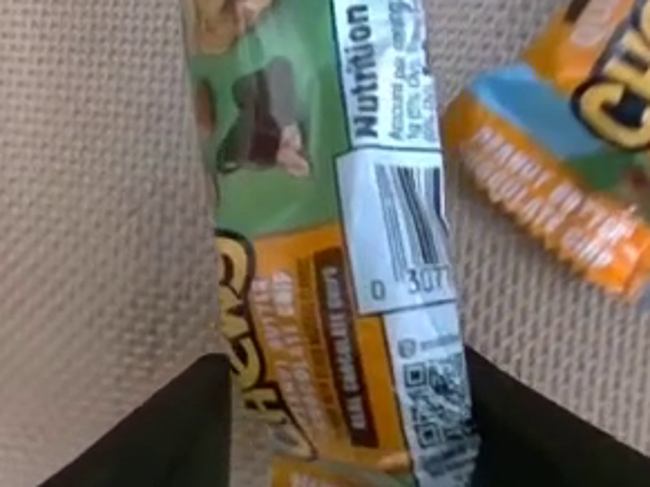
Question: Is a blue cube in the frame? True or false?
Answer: False

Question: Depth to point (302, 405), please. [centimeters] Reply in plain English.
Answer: 8.8 centimeters from the camera.

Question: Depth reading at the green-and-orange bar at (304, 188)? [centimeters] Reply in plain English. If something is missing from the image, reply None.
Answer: Around 8.2 centimeters.

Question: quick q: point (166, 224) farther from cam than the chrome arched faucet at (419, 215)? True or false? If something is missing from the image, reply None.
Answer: None

